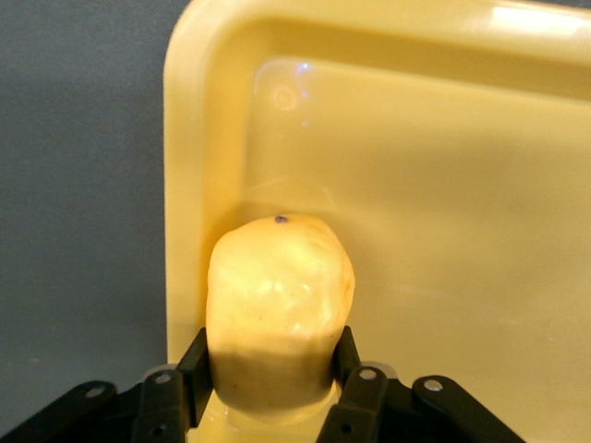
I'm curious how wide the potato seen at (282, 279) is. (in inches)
It's about 2.0 inches across.
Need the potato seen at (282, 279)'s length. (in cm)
Estimated 7.9 centimeters.
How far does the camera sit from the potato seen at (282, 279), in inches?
It's 4.8 inches away.
